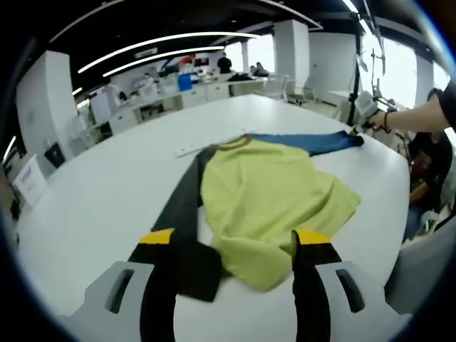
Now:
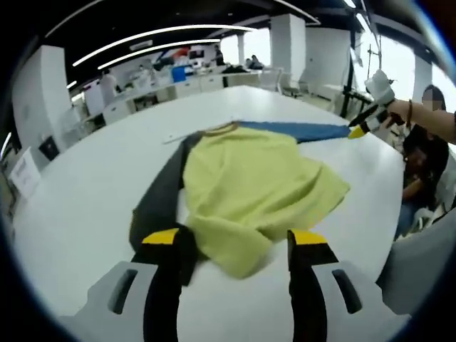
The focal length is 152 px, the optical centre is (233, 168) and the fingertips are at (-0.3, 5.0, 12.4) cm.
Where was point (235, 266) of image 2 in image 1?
[257, 281]
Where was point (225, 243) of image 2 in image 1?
[249, 261]
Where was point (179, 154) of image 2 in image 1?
[195, 169]
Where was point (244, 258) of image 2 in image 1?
[266, 274]
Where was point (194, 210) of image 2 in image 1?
[219, 231]
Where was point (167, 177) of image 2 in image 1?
[185, 194]
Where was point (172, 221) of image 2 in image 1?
[193, 239]
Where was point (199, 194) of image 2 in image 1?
[219, 212]
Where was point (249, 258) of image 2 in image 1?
[270, 274]
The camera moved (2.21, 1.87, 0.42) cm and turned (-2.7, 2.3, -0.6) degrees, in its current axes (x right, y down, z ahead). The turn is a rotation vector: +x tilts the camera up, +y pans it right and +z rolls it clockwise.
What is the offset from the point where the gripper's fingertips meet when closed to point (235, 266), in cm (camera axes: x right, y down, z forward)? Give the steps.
Same point in image 1: (257, 281)
Lens distortion: too large to triangulate
Estimated depth ≈ 15.6 cm
Right of the camera ≈ 0.2 cm
Down from the camera ≈ 11.9 cm
Offset = (right, down, depth) − fingertips = (0.2, 11.9, 15.6) − (-0.3, 5.0, 12.4) = (0.5, 6.9, 3.2) cm
Would closing now pinch that exact spot? no
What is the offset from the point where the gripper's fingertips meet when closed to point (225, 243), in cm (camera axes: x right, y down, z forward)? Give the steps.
Same point in image 1: (249, 261)
Lens distortion: too large to triangulate
Estimated depth ≈ 16.2 cm
Right of the camera ≈ -1.0 cm
Down from the camera ≈ 8.8 cm
Offset = (right, down, depth) − fingertips = (-1.0, 8.8, 16.2) − (-0.3, 5.0, 12.4) = (-0.7, 3.8, 3.8) cm
Would closing now pinch that exact spot? no
